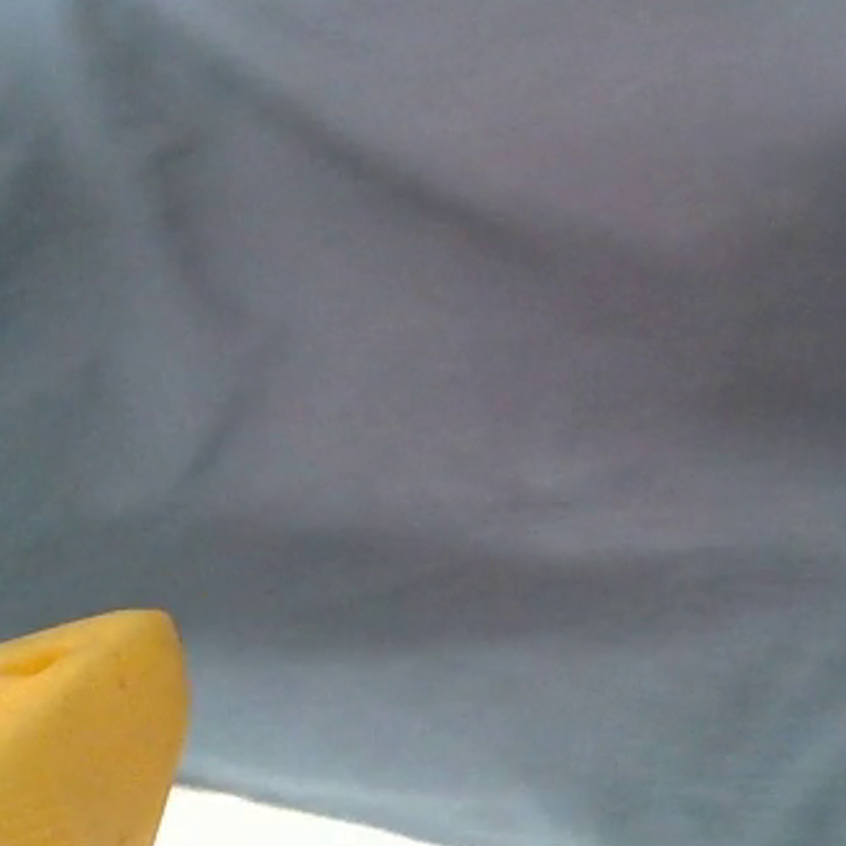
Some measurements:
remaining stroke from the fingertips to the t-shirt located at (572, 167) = 16.2 cm.
